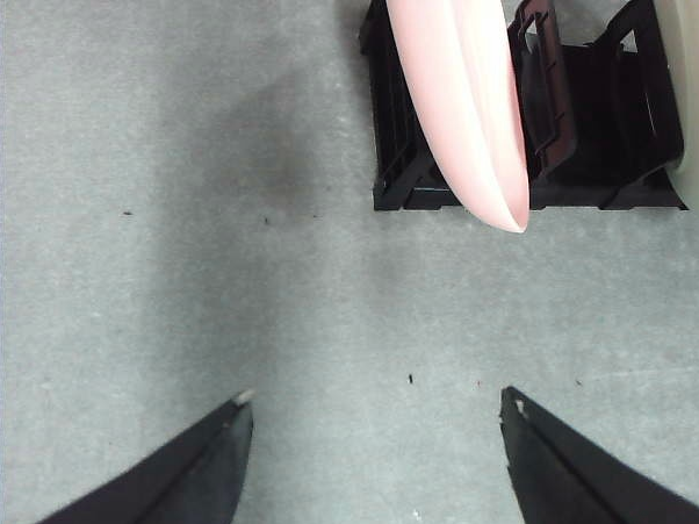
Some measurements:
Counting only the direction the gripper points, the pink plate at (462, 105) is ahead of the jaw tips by 4 in.
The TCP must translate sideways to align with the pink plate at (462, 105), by 1 in to the right.
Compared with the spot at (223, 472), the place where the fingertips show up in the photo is higher.
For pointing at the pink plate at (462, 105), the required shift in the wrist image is up.
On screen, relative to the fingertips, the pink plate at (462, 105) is higher.
